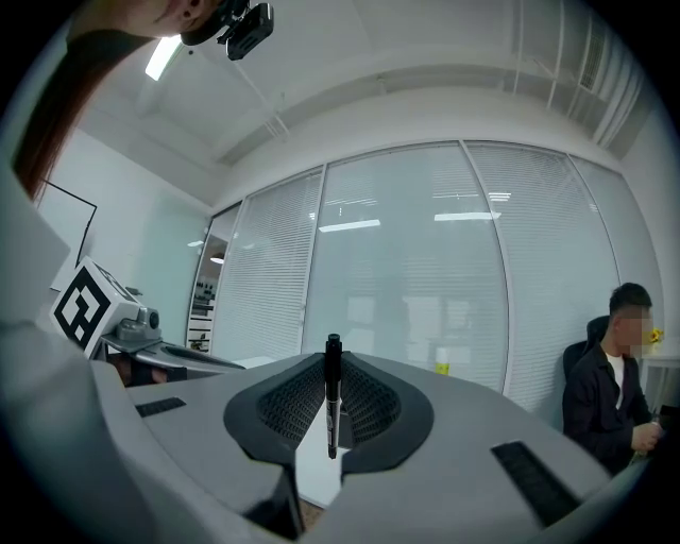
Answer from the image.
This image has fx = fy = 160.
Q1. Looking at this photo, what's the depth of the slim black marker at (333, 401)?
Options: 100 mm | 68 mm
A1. 100 mm

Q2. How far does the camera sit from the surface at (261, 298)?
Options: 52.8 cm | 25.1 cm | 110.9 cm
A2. 110.9 cm

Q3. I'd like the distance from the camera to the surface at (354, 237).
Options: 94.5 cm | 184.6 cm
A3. 94.5 cm

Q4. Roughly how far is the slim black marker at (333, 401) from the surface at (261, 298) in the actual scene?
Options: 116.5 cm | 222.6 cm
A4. 116.5 cm

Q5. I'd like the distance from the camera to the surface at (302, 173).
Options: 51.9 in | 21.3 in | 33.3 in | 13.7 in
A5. 51.9 in

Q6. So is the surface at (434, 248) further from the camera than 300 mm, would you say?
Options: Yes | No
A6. Yes

